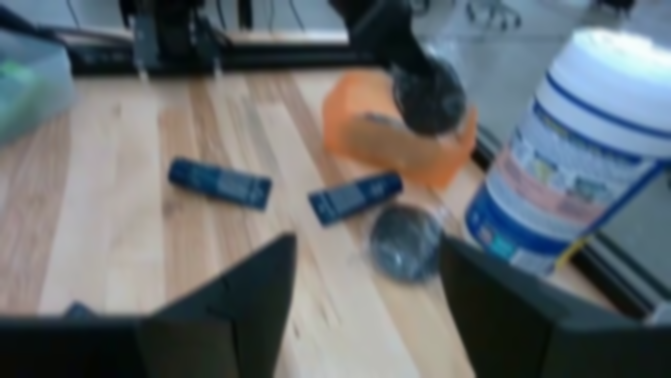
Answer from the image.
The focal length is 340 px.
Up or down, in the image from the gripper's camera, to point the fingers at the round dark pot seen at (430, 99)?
Up
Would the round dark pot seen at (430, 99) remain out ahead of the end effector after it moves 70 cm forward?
No
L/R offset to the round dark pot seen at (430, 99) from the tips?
9.3 cm right
